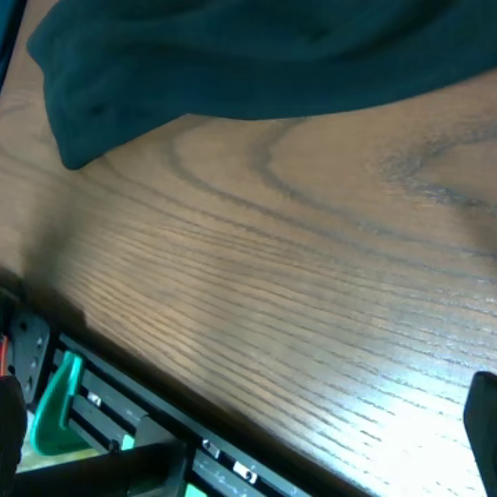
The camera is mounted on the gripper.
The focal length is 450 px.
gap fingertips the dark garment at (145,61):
308 mm
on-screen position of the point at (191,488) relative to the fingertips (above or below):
below
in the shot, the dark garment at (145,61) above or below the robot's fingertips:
above
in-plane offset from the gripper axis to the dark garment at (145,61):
75 mm to the left; 58 mm up
